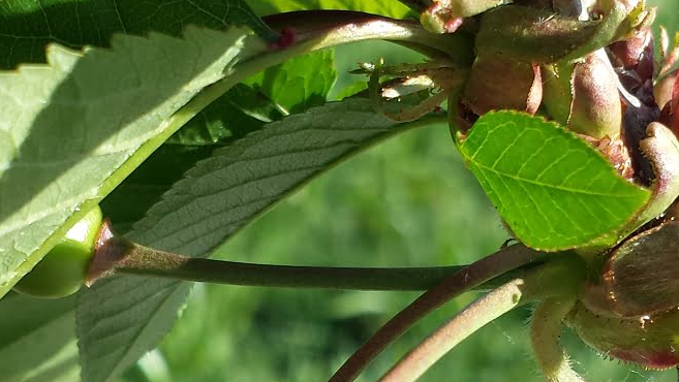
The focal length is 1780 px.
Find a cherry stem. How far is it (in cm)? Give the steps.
Position in the image: (261, 274)
Edge pixels: (94, 261), (519, 261)
Size in the image = 519 − 94 = 425 px
Actual size ≈ 2.7 cm
Depth = focal length × actual size / size in the image = 1780 × 2.7 / 425 = 11.3 cm
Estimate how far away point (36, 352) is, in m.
0.144
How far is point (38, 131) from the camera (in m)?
0.102
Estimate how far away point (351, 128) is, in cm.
12.2
